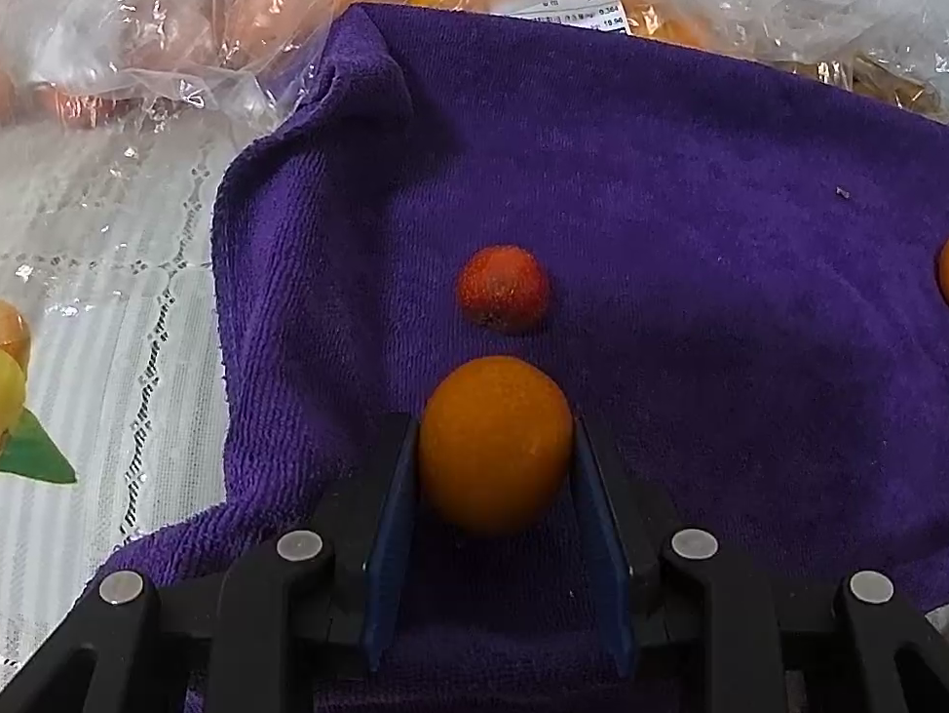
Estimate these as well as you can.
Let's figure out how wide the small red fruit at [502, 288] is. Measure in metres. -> approximately 0.024 metres
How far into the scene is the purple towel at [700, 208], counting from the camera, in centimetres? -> approximately 21.0 centimetres
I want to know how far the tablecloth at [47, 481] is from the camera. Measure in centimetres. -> approximately 11.5 centimetres
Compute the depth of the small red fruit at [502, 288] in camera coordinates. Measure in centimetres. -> approximately 15.0 centimetres
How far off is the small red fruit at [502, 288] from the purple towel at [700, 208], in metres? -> approximately 0.099 metres
